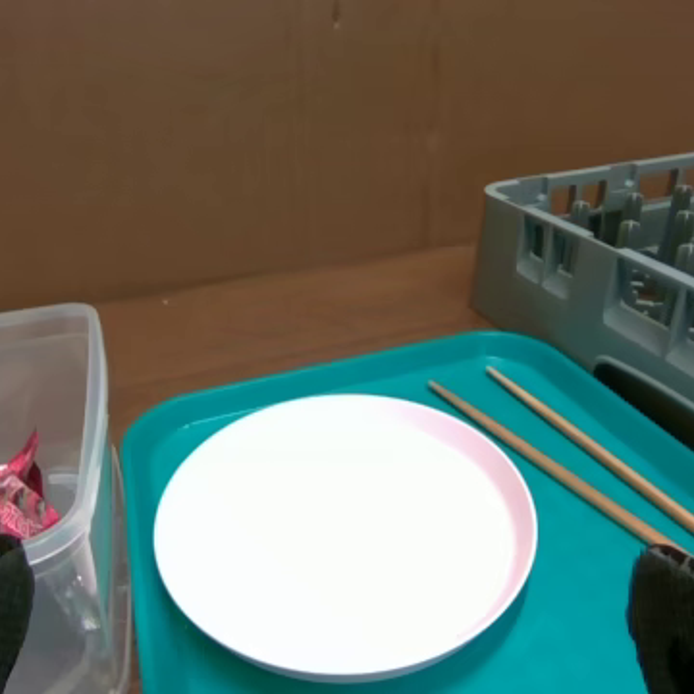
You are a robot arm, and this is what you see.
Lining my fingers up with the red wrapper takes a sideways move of 0.151 m to the left.
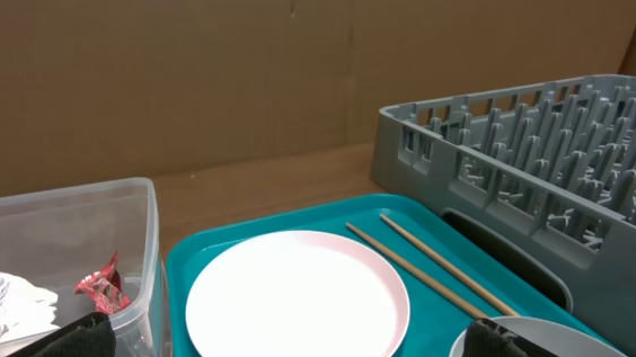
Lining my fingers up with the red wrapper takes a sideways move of 0.148 m to the left.
